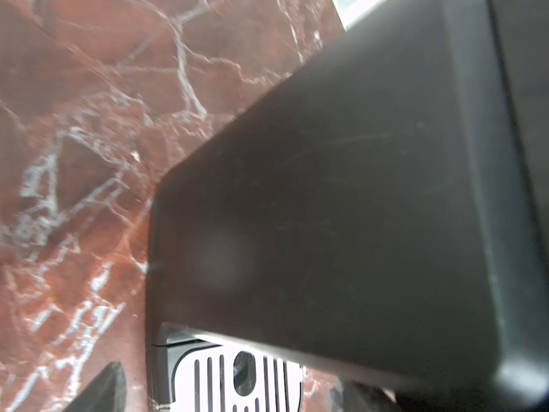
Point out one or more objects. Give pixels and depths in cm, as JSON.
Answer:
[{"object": "drip tray", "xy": [236, 402], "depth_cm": 16.9}]

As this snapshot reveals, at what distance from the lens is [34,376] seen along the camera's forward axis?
0.139 meters

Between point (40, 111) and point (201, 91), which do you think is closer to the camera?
point (40, 111)

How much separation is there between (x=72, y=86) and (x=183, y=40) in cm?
10.4

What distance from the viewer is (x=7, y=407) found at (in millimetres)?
130

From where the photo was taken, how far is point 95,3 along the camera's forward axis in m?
0.199

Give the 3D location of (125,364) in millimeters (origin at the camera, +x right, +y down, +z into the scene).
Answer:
(-95, 94, 170)

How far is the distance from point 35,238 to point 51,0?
0.153m

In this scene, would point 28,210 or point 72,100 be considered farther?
point 72,100

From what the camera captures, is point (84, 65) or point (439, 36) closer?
point (439, 36)

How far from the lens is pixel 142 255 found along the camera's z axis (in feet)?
0.619

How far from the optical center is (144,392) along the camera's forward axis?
17.4 cm

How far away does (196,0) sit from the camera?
0.262m

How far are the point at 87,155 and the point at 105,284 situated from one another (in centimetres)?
8.0

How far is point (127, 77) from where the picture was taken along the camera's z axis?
0.205 meters

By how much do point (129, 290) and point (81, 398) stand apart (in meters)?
0.120

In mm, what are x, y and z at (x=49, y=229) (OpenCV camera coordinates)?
(-136, 13, 156)

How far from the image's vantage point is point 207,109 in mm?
247
